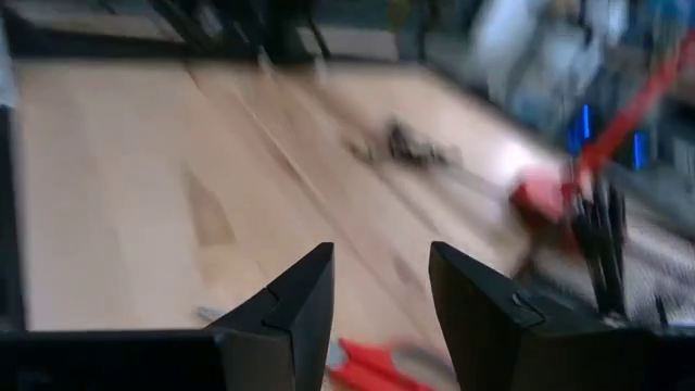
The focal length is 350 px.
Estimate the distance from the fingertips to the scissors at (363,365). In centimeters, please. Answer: 16 centimeters.
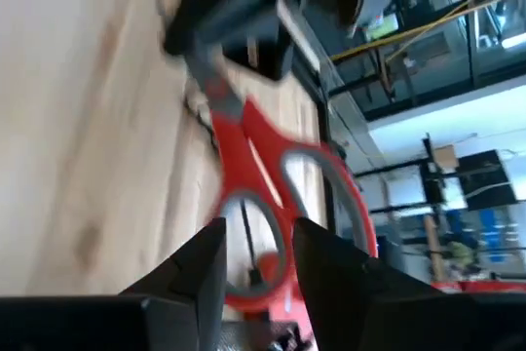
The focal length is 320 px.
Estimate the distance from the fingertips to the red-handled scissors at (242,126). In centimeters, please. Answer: 9 centimeters.
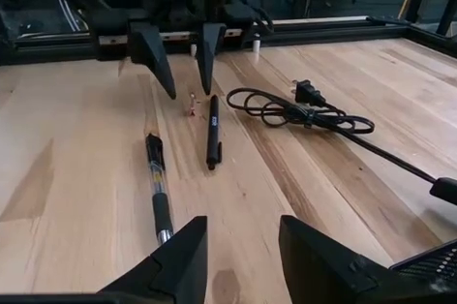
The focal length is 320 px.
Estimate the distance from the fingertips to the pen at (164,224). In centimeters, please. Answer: 12 centimeters.
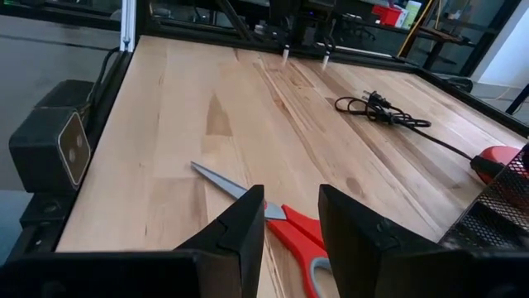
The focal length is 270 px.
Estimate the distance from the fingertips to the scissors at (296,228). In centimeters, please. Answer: 11 centimeters.
